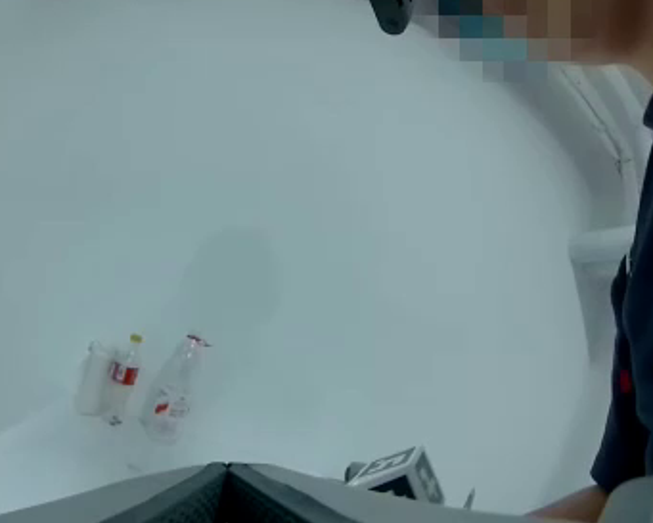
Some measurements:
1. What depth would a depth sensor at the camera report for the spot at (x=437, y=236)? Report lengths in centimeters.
117 cm
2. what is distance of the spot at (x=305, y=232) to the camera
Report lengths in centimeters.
92 cm
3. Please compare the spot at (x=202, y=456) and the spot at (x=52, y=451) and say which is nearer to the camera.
the spot at (x=52, y=451)
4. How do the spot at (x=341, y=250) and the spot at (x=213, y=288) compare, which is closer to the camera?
the spot at (x=213, y=288)
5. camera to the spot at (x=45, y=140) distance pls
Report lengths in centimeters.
62 cm
